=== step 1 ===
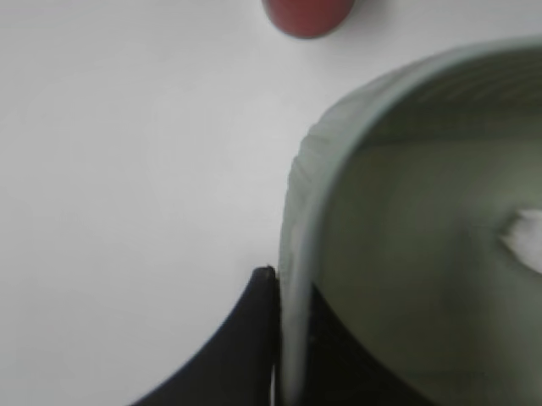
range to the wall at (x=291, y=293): 10 centimetres
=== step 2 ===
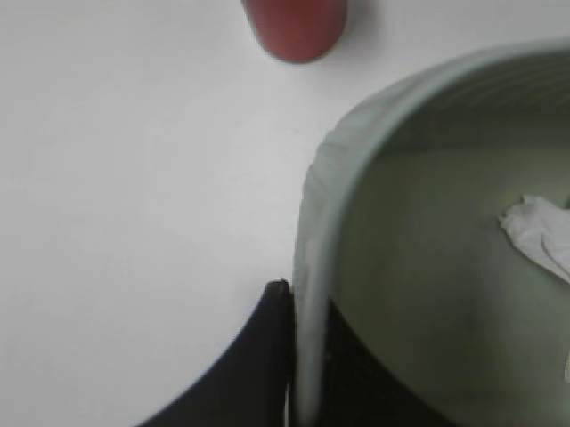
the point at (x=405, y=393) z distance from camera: 7 centimetres
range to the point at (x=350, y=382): 7 centimetres
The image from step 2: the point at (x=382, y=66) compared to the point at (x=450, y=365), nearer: The point at (x=450, y=365)
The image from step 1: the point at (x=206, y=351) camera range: 8 centimetres
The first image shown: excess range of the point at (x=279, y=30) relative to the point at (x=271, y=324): 16 centimetres
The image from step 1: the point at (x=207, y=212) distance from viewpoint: 25 centimetres
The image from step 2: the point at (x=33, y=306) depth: 26 centimetres
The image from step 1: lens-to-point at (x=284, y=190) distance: 24 centimetres
